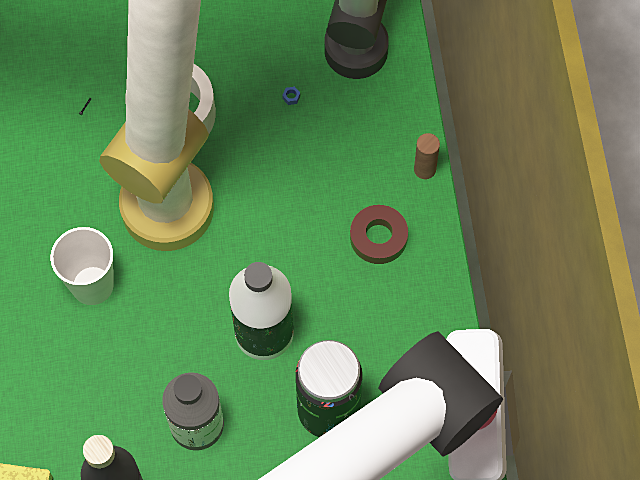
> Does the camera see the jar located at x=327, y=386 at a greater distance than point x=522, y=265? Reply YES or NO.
NO
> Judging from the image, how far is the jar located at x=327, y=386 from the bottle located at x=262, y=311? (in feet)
0.4 ft
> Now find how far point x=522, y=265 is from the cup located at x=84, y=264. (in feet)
2.0 ft
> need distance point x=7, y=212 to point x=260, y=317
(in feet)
1.3 ft
